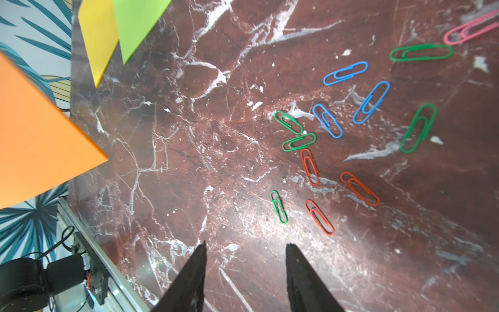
How far am I from the lime green document seen at (137, 14), measured at the fingertips? I need it in cm. Format: JSON -> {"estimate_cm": 36.3}
Is 20 cm more than the distance from the fingertips to the thin green paperclip seen at (418, 117)? Format: JSON -> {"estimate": true}
Sideways, where's the orange sheet seen at (47, 152) compared to the fingertips? I need it in cm. Format: JSON Count right as positive. -> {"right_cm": -17.5}
Tell me whether the hand should shift up or down, as the wrist camera sees it, to point at the orange sheet seen at (47, 152). Format: JSON -> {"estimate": "up"}
How far in front of the tool tip does the orange sheet seen at (47, 152) sit along the tool axis, ignoring sideways offset? I need it in cm. Format: JSON -> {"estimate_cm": 7.4}
